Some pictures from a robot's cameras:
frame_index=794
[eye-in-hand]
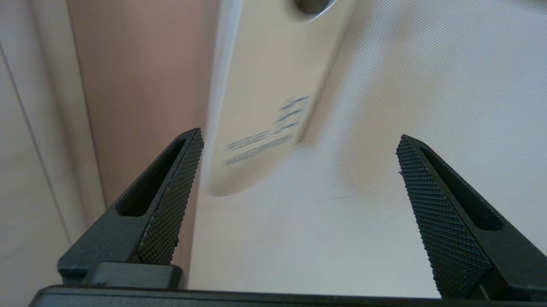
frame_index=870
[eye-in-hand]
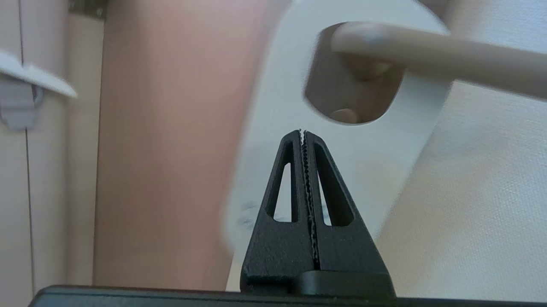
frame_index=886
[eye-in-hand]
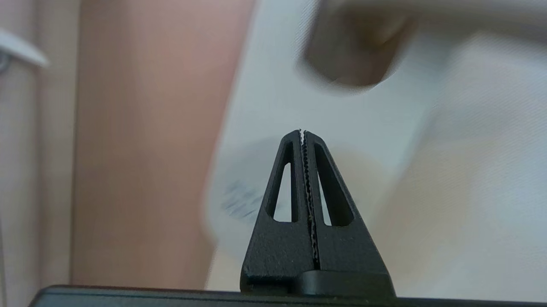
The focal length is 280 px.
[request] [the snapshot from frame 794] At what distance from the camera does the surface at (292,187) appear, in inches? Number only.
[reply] 9.9
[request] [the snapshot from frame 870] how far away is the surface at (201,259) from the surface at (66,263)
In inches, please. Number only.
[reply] 11.9
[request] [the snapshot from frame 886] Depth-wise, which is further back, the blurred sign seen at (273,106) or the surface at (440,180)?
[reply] blurred sign seen at (273,106)
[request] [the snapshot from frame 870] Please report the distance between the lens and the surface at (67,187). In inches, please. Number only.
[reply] 16.5
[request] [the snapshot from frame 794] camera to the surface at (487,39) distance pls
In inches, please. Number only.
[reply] 5.5
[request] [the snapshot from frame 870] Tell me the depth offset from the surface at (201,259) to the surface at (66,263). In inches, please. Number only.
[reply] 5.3
